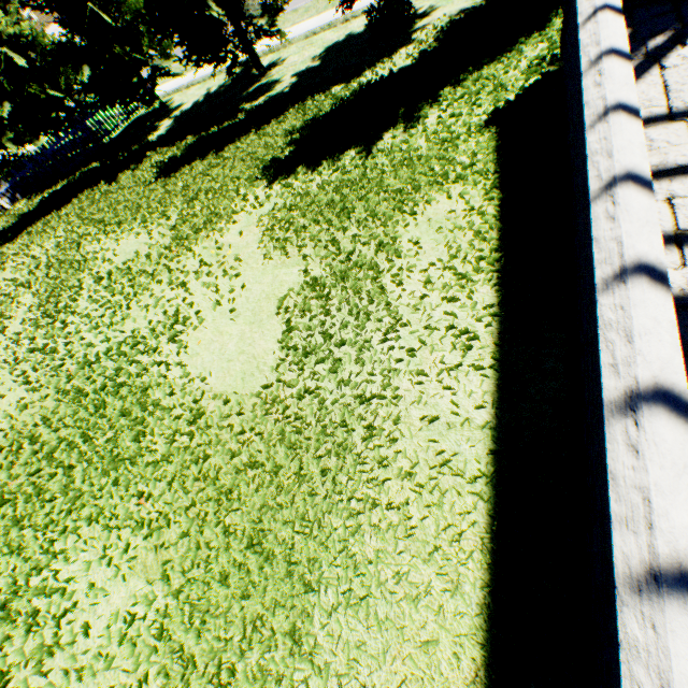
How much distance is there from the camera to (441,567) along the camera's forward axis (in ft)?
8.17

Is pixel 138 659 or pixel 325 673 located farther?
pixel 138 659

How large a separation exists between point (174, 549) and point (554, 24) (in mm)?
10153

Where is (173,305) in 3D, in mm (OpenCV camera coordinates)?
(-2800, -627, 5652)

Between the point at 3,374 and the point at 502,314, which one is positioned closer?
the point at 502,314

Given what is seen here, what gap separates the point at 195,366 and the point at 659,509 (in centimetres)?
469

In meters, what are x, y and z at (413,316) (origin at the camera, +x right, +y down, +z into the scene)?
(0.76, -0.30, 3.76)

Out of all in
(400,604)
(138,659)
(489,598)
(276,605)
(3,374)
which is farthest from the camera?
(3,374)

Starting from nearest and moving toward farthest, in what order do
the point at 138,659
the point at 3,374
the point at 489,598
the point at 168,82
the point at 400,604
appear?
the point at 489,598 → the point at 400,604 → the point at 138,659 → the point at 3,374 → the point at 168,82

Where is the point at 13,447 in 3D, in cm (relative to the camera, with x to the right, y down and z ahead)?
(-504, 158, 525)

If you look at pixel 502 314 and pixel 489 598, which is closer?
pixel 489 598

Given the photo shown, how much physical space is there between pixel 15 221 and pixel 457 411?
656 inches

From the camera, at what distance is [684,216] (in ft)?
9.65

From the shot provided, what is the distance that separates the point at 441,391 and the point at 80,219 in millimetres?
11277

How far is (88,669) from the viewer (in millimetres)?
3076

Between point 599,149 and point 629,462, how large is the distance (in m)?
2.33

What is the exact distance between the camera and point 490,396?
3002mm

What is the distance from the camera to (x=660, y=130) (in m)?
3.43

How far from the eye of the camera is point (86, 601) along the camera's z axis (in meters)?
3.46

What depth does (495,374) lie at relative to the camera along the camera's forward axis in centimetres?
308

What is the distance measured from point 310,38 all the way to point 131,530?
16.2 metres

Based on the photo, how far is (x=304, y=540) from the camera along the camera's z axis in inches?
114

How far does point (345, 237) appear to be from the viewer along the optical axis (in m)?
4.96
